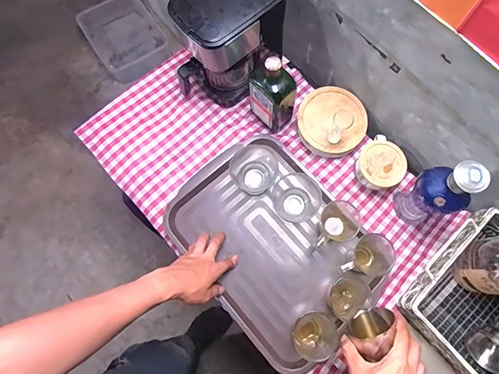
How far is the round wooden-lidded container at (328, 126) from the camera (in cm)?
80.2
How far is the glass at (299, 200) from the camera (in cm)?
72.5
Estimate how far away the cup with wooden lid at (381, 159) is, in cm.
76.2
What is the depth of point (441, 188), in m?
0.619
